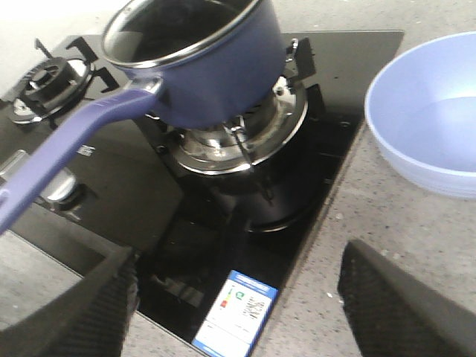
### Which half of the photo, left or right, would you crop off to get rid of the bowl at 420,100?
right

### For the long handle to be kept by the crop, which half of the frame should be trimmed off, right or left?
right

### In the camera image, does the long handle fail to be on the gripper's right?
yes

